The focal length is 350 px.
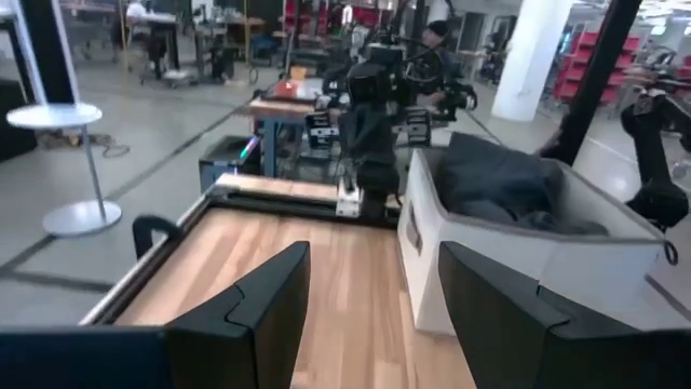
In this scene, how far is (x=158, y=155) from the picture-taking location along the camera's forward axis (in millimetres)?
3537

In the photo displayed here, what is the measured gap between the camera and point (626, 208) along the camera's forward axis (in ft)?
1.668

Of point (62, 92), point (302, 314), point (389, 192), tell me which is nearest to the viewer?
point (302, 314)

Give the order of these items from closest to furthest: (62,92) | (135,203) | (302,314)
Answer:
(302,314) → (62,92) → (135,203)

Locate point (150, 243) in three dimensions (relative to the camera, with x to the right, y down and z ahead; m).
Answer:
(-0.385, 0.089, 0.677)

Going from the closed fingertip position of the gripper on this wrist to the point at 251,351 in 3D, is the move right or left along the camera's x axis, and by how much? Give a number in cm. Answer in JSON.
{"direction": "left", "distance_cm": 2.6}

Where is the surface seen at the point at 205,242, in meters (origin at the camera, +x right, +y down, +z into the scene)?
(-0.282, 0.089, 0.690)

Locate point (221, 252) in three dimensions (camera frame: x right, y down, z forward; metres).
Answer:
(-0.241, 0.104, 0.667)

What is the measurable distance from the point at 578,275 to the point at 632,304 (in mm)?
108

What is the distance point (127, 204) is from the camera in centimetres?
265.3

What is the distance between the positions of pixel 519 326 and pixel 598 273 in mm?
496

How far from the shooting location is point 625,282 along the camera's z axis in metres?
0.464

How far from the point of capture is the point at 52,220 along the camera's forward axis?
7.738 feet

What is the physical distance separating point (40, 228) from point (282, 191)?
2327mm

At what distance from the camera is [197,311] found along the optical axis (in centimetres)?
6.2

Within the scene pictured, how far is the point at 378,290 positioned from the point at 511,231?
0.266m

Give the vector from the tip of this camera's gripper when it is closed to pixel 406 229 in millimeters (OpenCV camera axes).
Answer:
(103, 43, 569)

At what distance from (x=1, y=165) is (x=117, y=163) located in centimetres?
83.9

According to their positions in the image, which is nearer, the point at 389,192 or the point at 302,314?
the point at 302,314

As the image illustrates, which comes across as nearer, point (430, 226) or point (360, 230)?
point (430, 226)

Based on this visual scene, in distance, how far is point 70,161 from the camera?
3.185 m

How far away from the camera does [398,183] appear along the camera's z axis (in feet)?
2.428

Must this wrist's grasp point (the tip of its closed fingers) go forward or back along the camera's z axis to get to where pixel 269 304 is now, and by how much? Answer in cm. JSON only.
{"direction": "back", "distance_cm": 4.4}

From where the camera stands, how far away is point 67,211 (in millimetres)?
2483

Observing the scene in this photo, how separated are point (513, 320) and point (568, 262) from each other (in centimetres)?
45.8

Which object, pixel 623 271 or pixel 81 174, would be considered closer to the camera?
pixel 623 271

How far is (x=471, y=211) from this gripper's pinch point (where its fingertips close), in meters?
0.431
